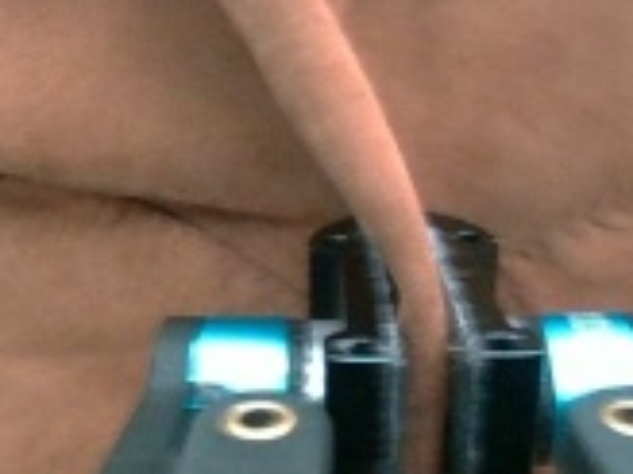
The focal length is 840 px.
How far is the surface at (206,448) located from the point at (573,44) (centimeters)?
approx. 8.0cm
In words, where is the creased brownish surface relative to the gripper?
Behind the gripper
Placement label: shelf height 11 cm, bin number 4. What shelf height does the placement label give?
11 cm
I need to know: is the surface at (364,452) over 18cm from the camera?
no
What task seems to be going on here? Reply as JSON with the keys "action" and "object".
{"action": "gripping", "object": "long tan strip"}
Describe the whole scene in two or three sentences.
A black gripper with shiny blue parts and brass-coloured fittings reaches in from the bottom of the view. A long, smooth tan strip runs down from the top and passes between its jaws. Behind it is a brownish, soft-looking surface with creases.
What distance is the point at (573,44) from the camera at (centimeters)?
approx. 11.7cm
Distance from the surface at (364,452) to the surface at (526,5) (centimeters)?
approx. 6.6cm
